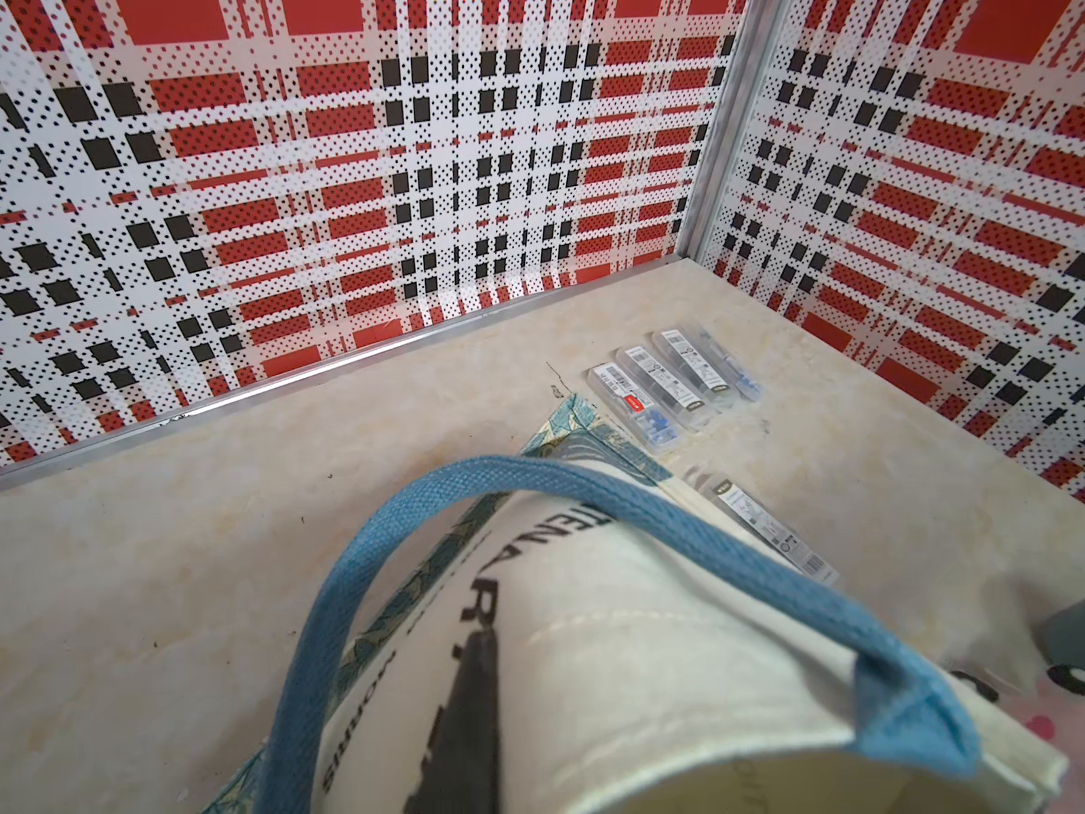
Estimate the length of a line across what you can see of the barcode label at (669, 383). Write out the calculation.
Physical size ≈ 11.0 cm
Opposite edges: (632, 347), (697, 409)
Size in pixels = √((697 − 632)² + (409 − 347)²) = 90 px
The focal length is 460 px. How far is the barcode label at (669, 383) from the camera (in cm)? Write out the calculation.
Distance from the camera = focal length × physical size / size in pixels = 460 × 11.0 / 90 = 56.2 cm
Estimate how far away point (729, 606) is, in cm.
9.6
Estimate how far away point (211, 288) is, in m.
0.495
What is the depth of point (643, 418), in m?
0.508
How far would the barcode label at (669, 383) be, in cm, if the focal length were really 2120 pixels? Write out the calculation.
Distance from the camera = focal length × physical size / size in pixels = 2120 × 11.0 / 90 = 259.1 cm
